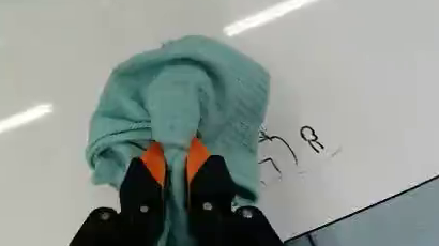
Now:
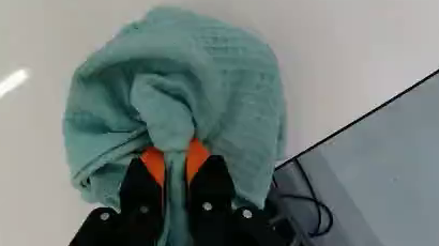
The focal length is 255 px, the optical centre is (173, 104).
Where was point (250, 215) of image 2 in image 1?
on the gripper
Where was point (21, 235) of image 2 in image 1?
hidden
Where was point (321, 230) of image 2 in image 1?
out of view
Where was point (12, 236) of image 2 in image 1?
hidden
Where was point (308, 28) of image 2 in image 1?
[379, 117]
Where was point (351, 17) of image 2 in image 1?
[409, 115]
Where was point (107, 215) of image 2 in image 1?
on the gripper
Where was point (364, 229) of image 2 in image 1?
out of view
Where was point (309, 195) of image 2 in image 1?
out of view
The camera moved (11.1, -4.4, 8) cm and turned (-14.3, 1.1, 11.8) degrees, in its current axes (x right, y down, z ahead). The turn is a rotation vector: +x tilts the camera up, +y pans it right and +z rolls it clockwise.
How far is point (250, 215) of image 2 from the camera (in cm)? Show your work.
Same point in image 1: it moves with the camera, so can't triangulate
Estimated depth ≈ 12.0 cm
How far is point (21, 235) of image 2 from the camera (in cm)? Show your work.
Same point in image 1: hidden, so can't triangulate
Estimated depth ≈ 23.3 cm
